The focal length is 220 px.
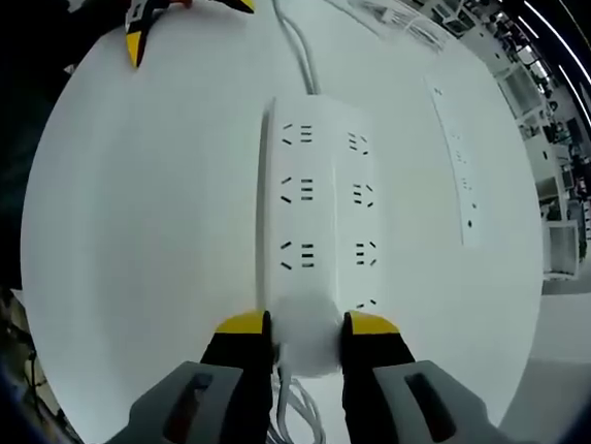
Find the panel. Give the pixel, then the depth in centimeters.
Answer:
(459, 158), 24.1 centimeters

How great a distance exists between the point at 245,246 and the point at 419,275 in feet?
0.568

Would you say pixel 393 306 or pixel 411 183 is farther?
pixel 411 183

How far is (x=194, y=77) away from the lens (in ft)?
0.575

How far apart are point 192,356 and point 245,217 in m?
0.131

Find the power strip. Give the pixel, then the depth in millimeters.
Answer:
(320, 199), 148 millimeters

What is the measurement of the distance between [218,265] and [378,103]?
24.2 cm

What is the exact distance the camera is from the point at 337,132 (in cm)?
16.0

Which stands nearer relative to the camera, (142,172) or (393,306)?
(142,172)

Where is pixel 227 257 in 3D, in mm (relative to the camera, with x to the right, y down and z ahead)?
(-55, 28, 168)

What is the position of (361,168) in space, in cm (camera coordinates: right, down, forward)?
(5.2, -4.2, 16.3)

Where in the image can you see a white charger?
(307, 339)

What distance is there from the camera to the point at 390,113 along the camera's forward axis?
220 mm

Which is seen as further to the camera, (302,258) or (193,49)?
(193,49)

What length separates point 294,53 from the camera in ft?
0.700

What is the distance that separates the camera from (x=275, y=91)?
20.0cm

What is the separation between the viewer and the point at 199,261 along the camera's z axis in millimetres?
160

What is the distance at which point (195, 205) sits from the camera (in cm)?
16.5

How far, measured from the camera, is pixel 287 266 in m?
0.141

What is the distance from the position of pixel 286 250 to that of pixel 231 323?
0.064m
